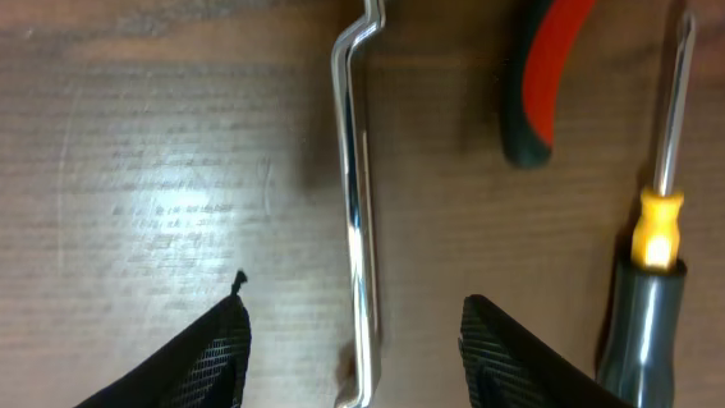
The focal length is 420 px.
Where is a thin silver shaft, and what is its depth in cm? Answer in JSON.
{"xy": [670, 136], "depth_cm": 12.2}
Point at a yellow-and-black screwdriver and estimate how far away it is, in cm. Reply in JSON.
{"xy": [636, 375], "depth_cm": 13.8}
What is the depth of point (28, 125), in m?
0.113
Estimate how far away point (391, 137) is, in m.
0.120
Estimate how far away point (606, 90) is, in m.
0.117
